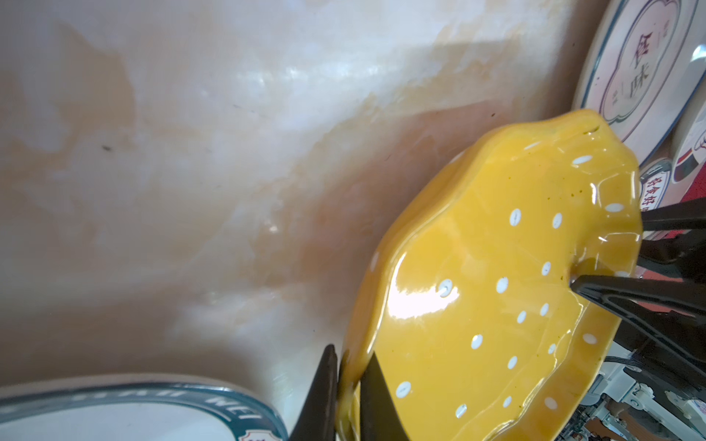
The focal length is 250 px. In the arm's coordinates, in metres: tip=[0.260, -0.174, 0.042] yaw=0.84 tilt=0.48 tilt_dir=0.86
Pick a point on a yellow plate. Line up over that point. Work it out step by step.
Yellow plate: pixel (489, 345)
Going straight down, the gripper lands at: (313, 298)
Gap right in the picture ≈ 0.089 m
Gap up in the picture ≈ -0.037 m
Picture right, in the arm's axes = (cos(yaw), sin(yaw)) = (cos(0.84), sin(0.84)) = (0.667, 0.745)
Picture up, in the arm's axes = (-sin(yaw), cos(yaw)) = (-0.745, 0.667)
Move = gap right × picture right + gap up × picture up = 0.089 × (0.667, 0.745) + (-0.037) × (-0.745, 0.667) = (0.087, 0.042) m
Goal = tip + move = (0.260, -0.174) + (0.087, 0.042) = (0.347, -0.132) m
Length of the move = √(0.087² + 0.042²) = 0.097 m
Lined up before moving (within 0.02 m)? 0.097 ≥ 0.02, so no
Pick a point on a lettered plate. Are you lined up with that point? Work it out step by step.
Lettered plate: pixel (633, 88)
Going straight down, the gripper lands at: (313, 298)
Gap right in the picture ≈ 0.200 m
Gap up in the picture ≈ 0.087 m
Picture right, in the arm's axes = (cos(yaw), sin(yaw)) = (cos(0.84), sin(0.84)) = (0.667, 0.745)
Picture up, in the arm's axes = (-sin(yaw), cos(yaw)) = (-0.745, 0.667)
Move = gap right × picture right + gap up × picture up = 0.200 × (0.667, 0.745) + 0.087 × (-0.745, 0.667) = (0.069, 0.207) m
Goal = tip + move = (0.260, -0.174) + (0.069, 0.207) = (0.329, 0.033) m
Length of the move = √(0.069² + 0.207²) = 0.218 m
Lined up (within 0.02 m)? 0.218 ≥ 0.02, so no
